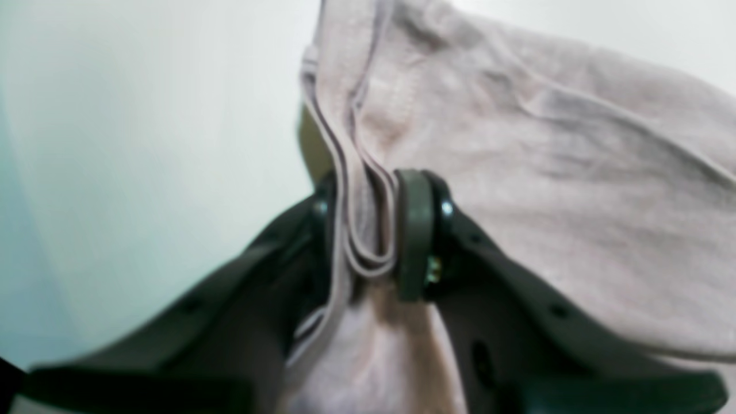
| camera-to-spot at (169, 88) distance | 12 cm |
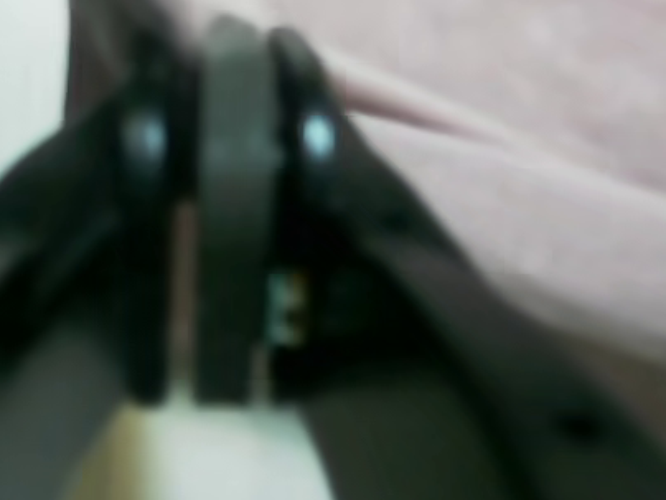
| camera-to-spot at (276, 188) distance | 10 cm |
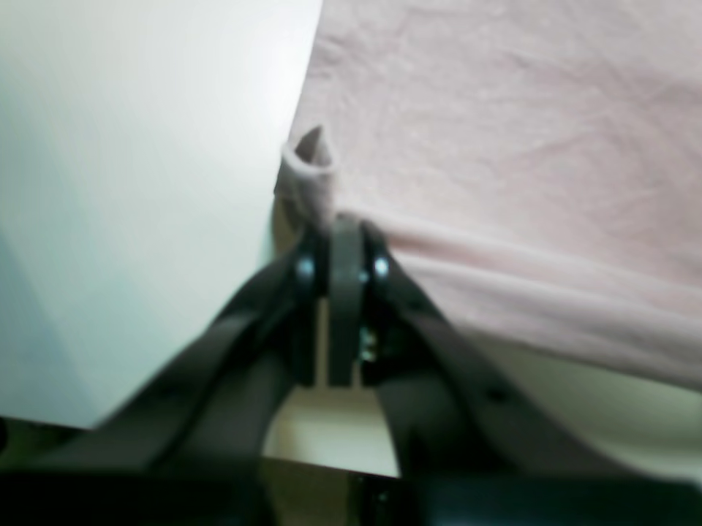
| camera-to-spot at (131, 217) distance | 25 cm |
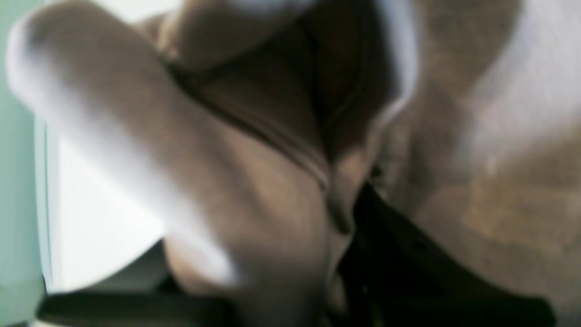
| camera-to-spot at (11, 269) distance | 44 cm |
